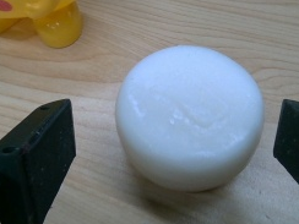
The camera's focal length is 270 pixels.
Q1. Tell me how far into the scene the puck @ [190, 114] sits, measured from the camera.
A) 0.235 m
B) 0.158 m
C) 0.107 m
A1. C

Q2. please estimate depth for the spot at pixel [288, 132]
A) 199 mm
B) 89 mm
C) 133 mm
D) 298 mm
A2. B

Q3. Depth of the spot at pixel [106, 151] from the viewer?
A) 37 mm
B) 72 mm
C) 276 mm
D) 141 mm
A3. D

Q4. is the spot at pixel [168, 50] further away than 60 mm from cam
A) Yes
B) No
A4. A

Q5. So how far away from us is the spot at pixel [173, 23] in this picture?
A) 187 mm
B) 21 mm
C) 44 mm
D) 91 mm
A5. A

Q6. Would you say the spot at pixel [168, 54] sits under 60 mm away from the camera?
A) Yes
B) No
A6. B

